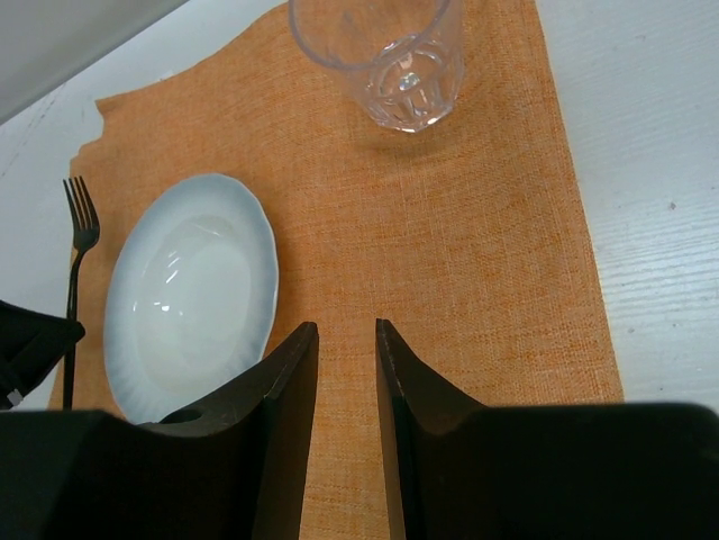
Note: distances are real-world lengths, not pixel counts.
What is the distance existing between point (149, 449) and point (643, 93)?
274 mm

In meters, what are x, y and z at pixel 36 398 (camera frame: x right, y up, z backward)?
(-0.324, -0.125, -0.437)

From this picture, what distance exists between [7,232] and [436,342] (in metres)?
0.566

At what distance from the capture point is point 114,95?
0.441 meters

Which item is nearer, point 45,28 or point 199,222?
point 199,222

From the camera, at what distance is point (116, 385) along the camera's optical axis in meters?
0.320

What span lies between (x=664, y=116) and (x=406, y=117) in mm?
134

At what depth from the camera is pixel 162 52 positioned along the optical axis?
450 mm

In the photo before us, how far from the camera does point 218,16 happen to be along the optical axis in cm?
41.7

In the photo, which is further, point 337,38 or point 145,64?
point 145,64

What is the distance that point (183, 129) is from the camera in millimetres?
383

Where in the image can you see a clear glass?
(393,56)

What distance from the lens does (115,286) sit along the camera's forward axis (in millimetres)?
347

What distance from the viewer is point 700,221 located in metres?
0.207

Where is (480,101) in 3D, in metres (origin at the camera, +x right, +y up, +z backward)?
(0.069, 0.100, -0.257)

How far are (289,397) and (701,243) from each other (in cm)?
21.1

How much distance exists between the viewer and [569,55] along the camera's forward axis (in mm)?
251

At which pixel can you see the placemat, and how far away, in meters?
(472, 225), 0.247 meters

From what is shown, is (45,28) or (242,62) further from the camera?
(45,28)

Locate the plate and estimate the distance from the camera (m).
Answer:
[191, 293], 0.333 m
